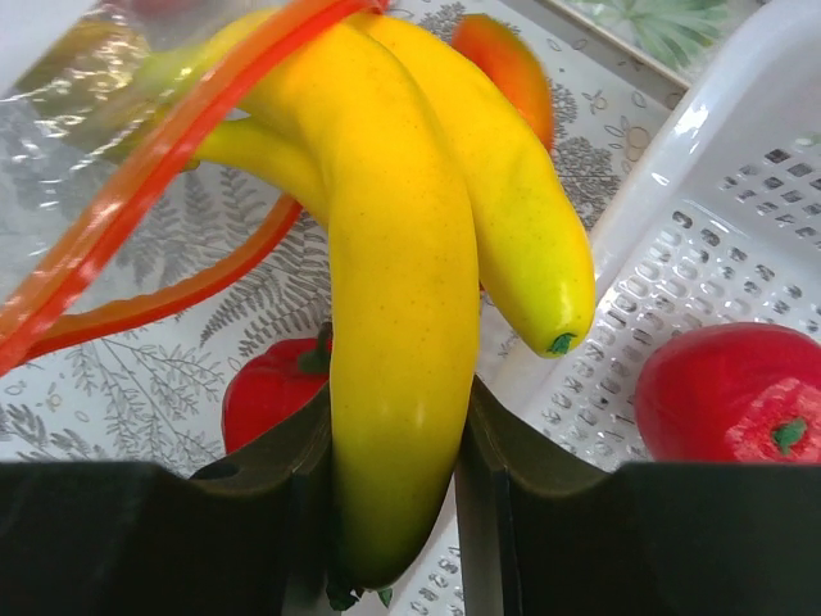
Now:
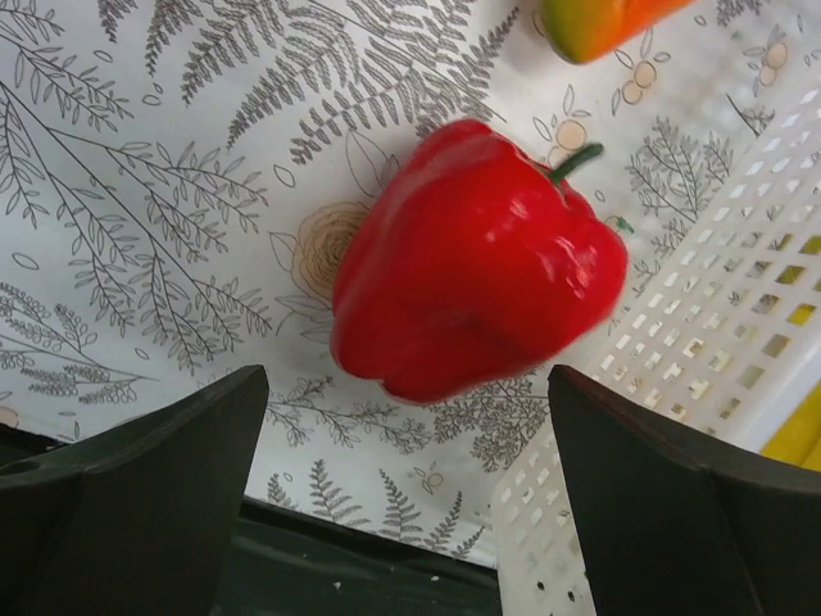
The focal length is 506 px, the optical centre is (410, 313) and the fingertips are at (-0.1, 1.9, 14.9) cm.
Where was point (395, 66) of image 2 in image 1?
[306, 292]
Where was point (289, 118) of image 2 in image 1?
[238, 328]
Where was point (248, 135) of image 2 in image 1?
[212, 339]
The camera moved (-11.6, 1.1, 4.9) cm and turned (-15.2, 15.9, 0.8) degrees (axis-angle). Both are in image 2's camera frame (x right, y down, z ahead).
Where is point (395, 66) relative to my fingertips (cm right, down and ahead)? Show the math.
Same point in image 1: (306, 292)
Lens distortion: small
Without the rotation = (306, 292) rotated by (15.2, -15.9, -0.8) degrees = (134, 145)
Shift in x = 134 - 395 = -261 px
Pixels from centre = 134 - 410 = -276 px
Depth = (focal length * move right - pixels from centre * move ahead) / shift = (506 * (-11.6) - (-276) * 4.9) / (-261) = (-5869.6 - (-1352.4)) / (-261) = -4517.2 / (-261) = 17.3 cm
Right of the camera = (x - centre x) * depth / focal length = (395 - 410) * 17.3 / 506 = -0.5 cm
Down from the camera = (y - centre y) * depth / focal length = (66 - 313) * 17.3 / 506 = -8.4 cm
From the fingertips = (right, down, depth) - fingertips = (-0.5, -8.4, 17.3) - (-0.1, 1.9, 14.9) = (-0.4, -10.3, 2.4) cm
Between the fingers? no
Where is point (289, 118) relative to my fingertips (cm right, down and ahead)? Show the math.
Same point in image 1: (238, 328)
Lens distortion: small
Without the rotation = (238, 328) rotated by (15.2, -15.9, -0.8) degrees = (50, 186)
Shift in x = 50 - 289 = -239 px
Pixels from centre = 50 - 410 = -360 px
Depth = (focal length * move right - pixels from centre * move ahead) / shift = (506 * (-11.6) - (-360) * 4.9) / (-239) = (-5869.6 - (-1764)) / (-239) = -4105.6 / (-239) = 17.2 cm
Right of the camera = (x - centre x) * depth / focal length = (289 - 410) * 17.2 / 506 = -4.1 cm
Down from the camera = (y - centre y) * depth / focal length = (118 - 313) * 17.2 / 506 = -6.6 cm
From the fingertips = (right, down, depth) - fingertips = (-4.1, -6.6, 17.2) - (-0.1, 1.9, 14.9) = (-4.0, -8.5, 2.3) cm
Between the fingers? no
